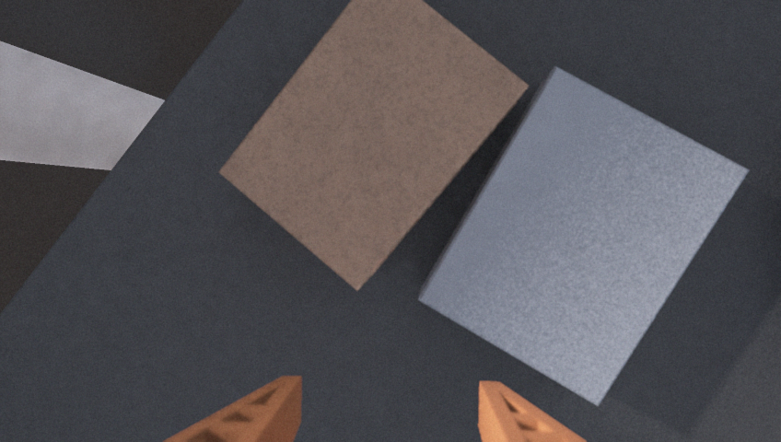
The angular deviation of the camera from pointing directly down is 7°.
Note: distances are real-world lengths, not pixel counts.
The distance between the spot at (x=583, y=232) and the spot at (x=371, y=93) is 8.0 cm.
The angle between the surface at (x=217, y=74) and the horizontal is 0°.
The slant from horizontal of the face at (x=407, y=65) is 0°.
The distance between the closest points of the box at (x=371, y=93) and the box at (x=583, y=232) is 0.4 cm.
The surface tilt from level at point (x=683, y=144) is 1°.
